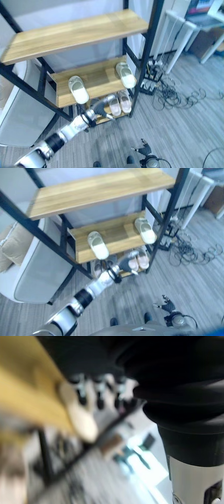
Query: Estimate depth: the spot at (211,462). Round it. Answer in a sentence.
Result: The depth is 8 centimeters.
Query: Estimate depth: the spot at (41,343). Round it. Answer in a sentence.
Result: The depth is 9 centimeters.
Query: Estimate depth: the spot at (120,373). Round it. Answer in a sentence.
Result: The depth is 12 centimeters.
Query: Estimate depth: the spot at (69,343). Round it. Answer in a sentence.
Result: The depth is 8 centimeters.
Query: Estimate depth: the spot at (178,499). Round it. Answer in a sentence.
Result: The depth is 10 centimeters.
